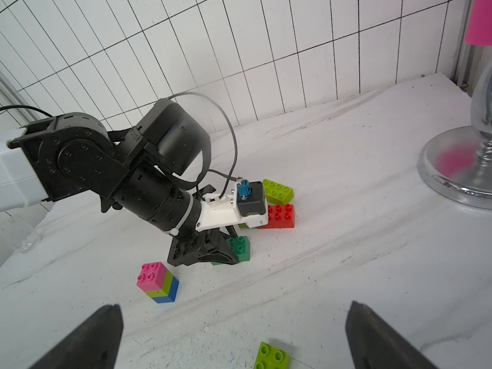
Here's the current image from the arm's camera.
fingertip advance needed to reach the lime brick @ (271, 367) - 8.2 centimetres
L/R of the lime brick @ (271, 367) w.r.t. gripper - right
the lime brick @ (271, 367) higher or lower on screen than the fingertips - lower
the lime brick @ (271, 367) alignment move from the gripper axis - 4.0 centimetres right, 18.9 centimetres down
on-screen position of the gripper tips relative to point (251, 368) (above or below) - above
